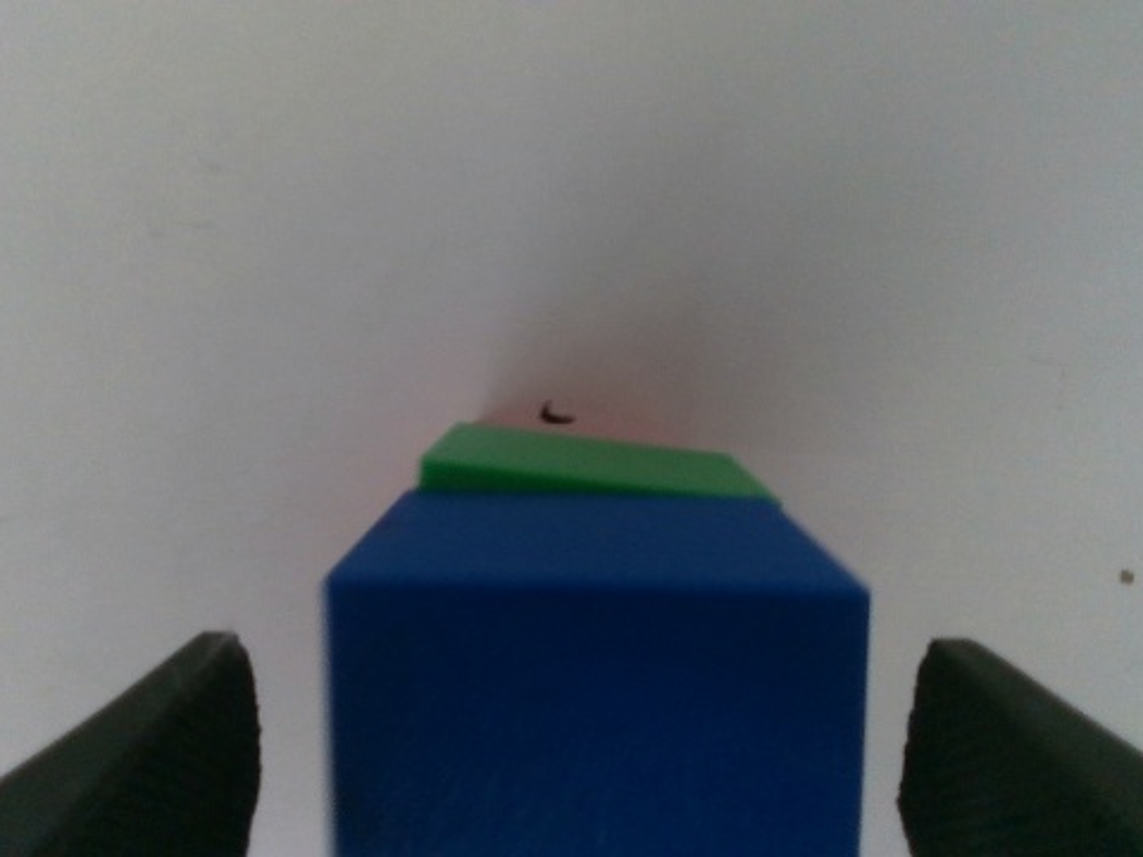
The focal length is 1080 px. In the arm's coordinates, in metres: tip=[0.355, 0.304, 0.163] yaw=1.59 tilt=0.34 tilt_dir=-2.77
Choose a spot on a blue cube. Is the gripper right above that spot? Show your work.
Blue cube: pixel (598, 693)
Spot straight below the gripper: (583, 706)
Offset right in the image ≈ 0.001 m
Offset up in the image ≈ 0.001 m
Image right, in the arm's axes = (cos(yaw), sin(yaw)) = (cos(1.59), sin(1.59)) = (-0.019, 1.000)
Image up, in the arm's axes = (-sin(yaw), cos(yaw)) = (-1.000, -0.019)
Move = offset right * image right + offset up * image up = 0.001 * (-0.019, 1.000) + 0.001 * (-1.000, -0.019) = (-0.001, 0.001) m
New position = tip + move = (0.355, 0.304) + (-0.001, 0.001) = (0.354, 0.305) m
Length of the move = sqrt((-0.001)^2 + 0.001^2) = 0.001 m
Lined up (within 0.02 m)? 0.001 < 0.02, so yes
